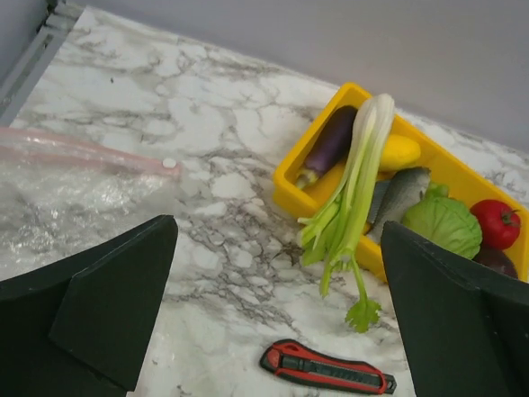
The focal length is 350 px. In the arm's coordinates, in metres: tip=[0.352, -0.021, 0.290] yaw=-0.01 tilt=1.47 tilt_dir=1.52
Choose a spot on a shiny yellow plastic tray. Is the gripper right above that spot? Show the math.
Shiny yellow plastic tray: at (285, 182)
Going straight down, the gripper lands at: (189, 340)
Error right in the picture: about 0.078 m
Error up in the picture: about 0.170 m
Picture right, in the arm's axes = (cos(yaw), sin(yaw)) = (cos(-0.01), sin(-0.01)) = (1.000, -0.010)
Picture up, in the arm's axes = (-sin(yaw), cos(yaw)) = (0.010, 1.000)
Move = error right * picture right + error up * picture up = 0.078 * (1.000, -0.010) + 0.170 * (0.010, 1.000) = (0.080, 0.169) m
Target = tip + move = (0.352, -0.021) + (0.080, 0.169) = (0.432, 0.148) m
Distance to move = sqrt(0.080^2 + 0.169^2) = 0.187 m
Lined up (within 0.02 m)? 0.187 >= 0.02, so no
